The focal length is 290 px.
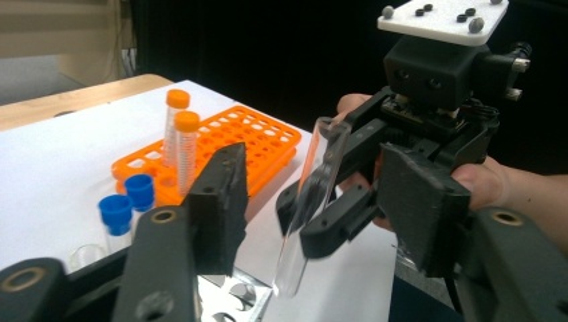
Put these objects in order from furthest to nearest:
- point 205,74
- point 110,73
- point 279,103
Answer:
point 110,73
point 205,74
point 279,103

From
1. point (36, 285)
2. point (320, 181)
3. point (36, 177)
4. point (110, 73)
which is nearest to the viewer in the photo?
point (36, 285)

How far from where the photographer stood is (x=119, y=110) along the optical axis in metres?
0.468

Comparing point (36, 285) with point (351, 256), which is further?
point (351, 256)

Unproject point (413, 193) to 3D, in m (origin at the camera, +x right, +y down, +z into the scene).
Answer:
(0.036, 0.009, 0.080)

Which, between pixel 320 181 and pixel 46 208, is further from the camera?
pixel 46 208

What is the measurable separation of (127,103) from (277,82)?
804 mm

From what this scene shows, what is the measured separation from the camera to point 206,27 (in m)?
1.313

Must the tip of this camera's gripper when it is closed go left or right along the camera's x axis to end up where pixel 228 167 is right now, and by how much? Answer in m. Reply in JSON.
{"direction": "left", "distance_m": 0.027}

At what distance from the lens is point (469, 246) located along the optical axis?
0.067 metres

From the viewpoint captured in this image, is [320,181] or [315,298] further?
[315,298]

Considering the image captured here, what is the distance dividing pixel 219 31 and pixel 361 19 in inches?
25.17

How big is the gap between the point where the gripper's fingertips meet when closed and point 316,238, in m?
0.029

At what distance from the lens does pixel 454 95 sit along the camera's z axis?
0.140 metres

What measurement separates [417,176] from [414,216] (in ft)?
0.036

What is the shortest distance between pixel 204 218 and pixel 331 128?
6.6 cm

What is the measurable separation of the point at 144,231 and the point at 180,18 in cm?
148.4

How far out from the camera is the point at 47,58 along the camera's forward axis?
6.474 feet

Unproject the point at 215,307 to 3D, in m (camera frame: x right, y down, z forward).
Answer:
(-0.040, 0.088, 0.173)

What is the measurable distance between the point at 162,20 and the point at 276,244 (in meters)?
1.334

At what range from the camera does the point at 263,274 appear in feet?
0.933

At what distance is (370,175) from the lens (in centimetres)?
17.7

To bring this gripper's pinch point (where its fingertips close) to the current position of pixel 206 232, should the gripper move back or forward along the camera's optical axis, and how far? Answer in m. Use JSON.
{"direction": "back", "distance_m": 0.037}

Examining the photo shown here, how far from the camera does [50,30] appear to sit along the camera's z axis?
133.2cm

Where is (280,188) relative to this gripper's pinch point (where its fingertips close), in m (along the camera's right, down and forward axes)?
(-0.013, 0.032, 0.289)

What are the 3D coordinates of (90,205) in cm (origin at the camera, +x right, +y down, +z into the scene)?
(-20.0, 4.8, 30.0)

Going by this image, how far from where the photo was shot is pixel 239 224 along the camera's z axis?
0.087m
